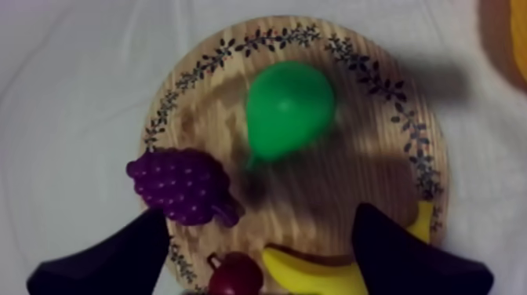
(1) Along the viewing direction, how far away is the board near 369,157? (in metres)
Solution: 0.230 metres.
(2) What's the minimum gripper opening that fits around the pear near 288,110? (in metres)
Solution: 0.063 metres.
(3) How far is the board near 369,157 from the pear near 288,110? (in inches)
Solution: 3.1 inches.
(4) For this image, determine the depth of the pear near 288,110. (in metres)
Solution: 0.199 metres.
